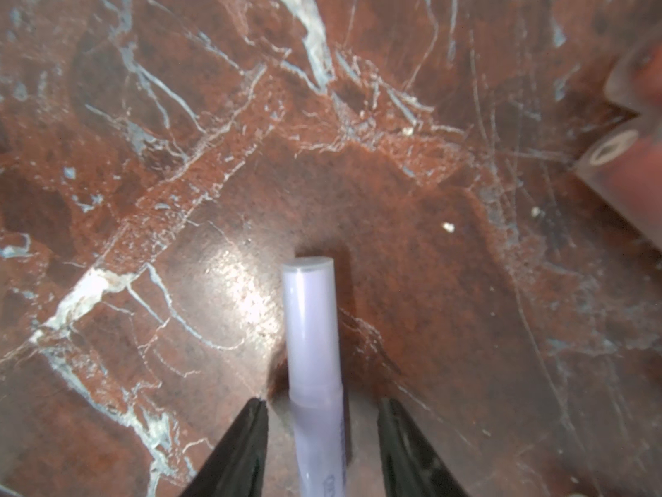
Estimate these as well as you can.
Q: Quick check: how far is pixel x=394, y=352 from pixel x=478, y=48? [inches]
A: 3.6 inches
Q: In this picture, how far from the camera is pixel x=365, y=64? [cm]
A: 8.5 centimetres
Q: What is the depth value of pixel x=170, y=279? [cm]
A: 10.0 centimetres
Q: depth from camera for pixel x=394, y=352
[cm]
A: 9.8 centimetres
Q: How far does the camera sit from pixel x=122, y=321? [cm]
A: 10.4 centimetres
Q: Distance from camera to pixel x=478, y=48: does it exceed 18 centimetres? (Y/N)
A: N
